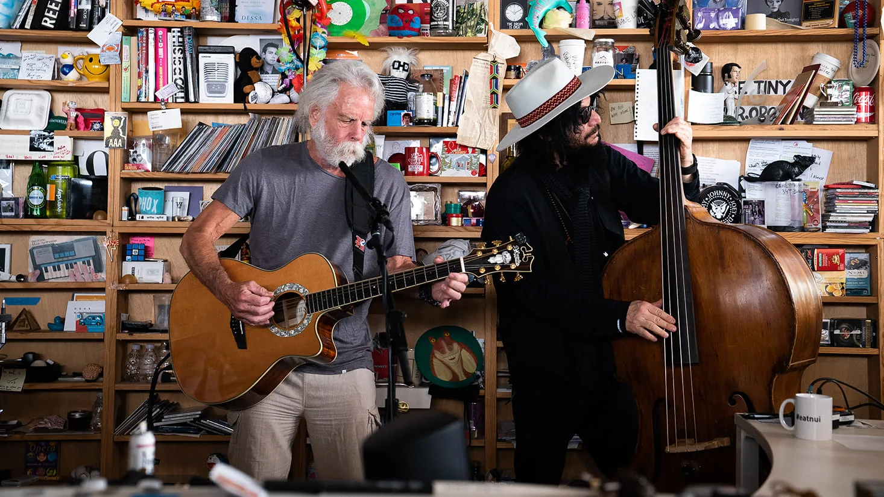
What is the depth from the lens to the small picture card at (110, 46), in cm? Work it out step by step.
Edges: (115, 31), (114, 64)
Actual span across the view ≈ 15.9 cm
Span in the image = √((115 − 114)² + (64 − 31)²) = 33 px
Focal length ≈ 700 px
Distance from the camera = focal length × actual span / span in the image = 700 × 15.9 / 33 = 337.3 cm
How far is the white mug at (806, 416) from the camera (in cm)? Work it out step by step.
Edges: (778, 415), (832, 415)
Actual span across the view ≈ 11.5 cm
Span in the image = 832 − 778 = 54 px
Distance from the camera = focal length × actual span / span in the image = 700 × 11.5 / 54 = 149.1 cm
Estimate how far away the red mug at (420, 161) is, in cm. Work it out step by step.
Edges: (404, 161), (441, 161)
Actual span across the view ≈ 17.3 cm
Span in the image = 441 − 404 = 37 px
Distance from the camera = focal length × actual span / span in the image = 700 × 17.3 / 37 = 327.3 cm
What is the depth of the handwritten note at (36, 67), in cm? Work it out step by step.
Edges: (20, 66), (55, 66)
Actual span across the view ≈ 17.8 cm
Span in the image = 55 − 20 = 35 px
Distance from the camera = focal length × actual span / span in the image = 700 × 17.8 / 35 = 356.0 cm
